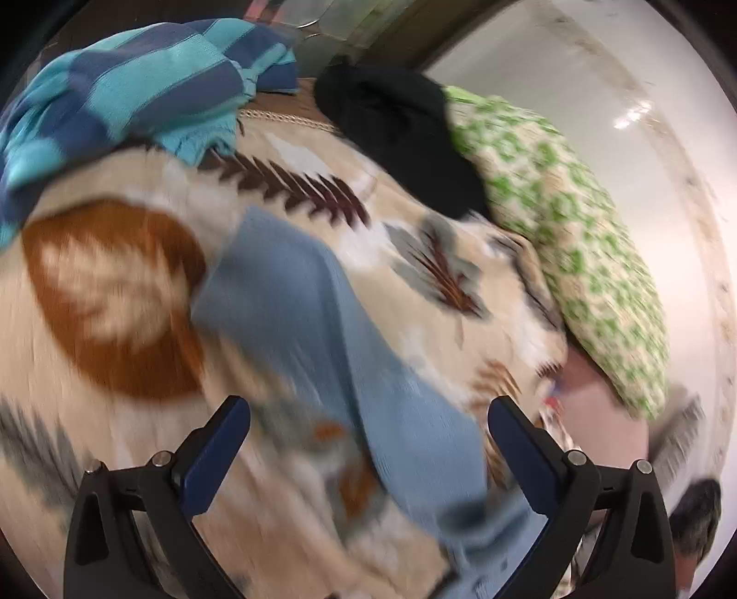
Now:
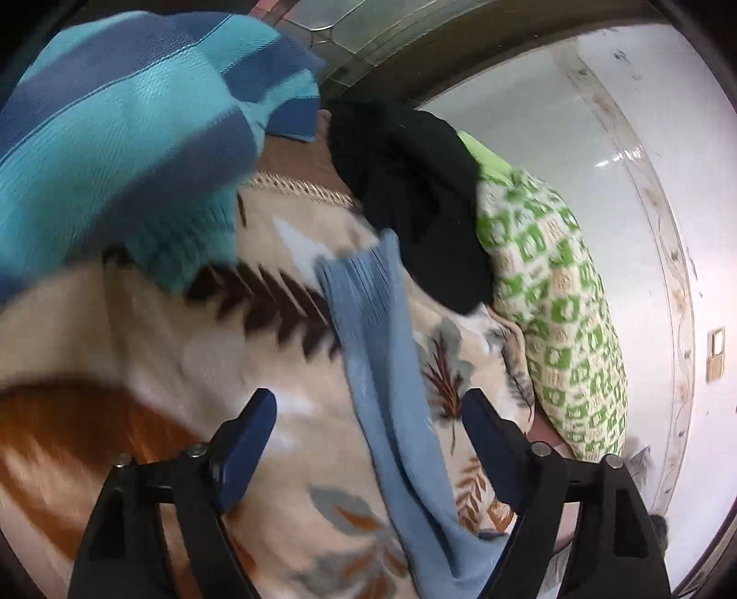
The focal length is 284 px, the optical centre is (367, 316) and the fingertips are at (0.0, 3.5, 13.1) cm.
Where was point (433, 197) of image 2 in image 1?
[405, 118]
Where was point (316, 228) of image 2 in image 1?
[300, 140]
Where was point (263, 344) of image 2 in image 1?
[252, 198]
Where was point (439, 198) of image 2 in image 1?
[411, 119]
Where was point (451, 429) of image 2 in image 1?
[455, 320]
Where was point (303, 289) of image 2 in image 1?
[288, 173]
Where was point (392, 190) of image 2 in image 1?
[366, 116]
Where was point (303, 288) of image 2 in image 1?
[287, 172]
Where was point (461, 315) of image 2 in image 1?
[454, 219]
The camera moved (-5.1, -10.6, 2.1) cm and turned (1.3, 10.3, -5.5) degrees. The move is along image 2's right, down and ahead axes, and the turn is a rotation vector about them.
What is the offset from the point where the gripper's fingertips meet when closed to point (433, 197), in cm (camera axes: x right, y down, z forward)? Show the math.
In image 1: (405, 118)
Lens distortion: too large to triangulate
Depth ≈ 27.8 cm
Right of the camera ≈ 7.1 cm
Down from the camera ≈ -12.7 cm
Offset = (right, down, depth) - fingertips = (7.1, -12.7, 27.8) - (0.0, 3.5, 13.1) = (7.1, -16.2, 14.7) cm
Would closing now pinch that exact spot? no
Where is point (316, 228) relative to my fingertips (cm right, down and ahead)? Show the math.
In image 1: (300, 140)
Lens distortion: too large to triangulate
Depth ≈ 19.7 cm
Right of the camera ≈ -3.7 cm
Down from the camera ≈ -6.4 cm
Offset = (right, down, depth) - fingertips = (-3.7, -6.4, 19.7) - (0.0, 3.5, 13.1) = (-3.7, -9.9, 6.6) cm
Would closing now pinch that exact spot? no
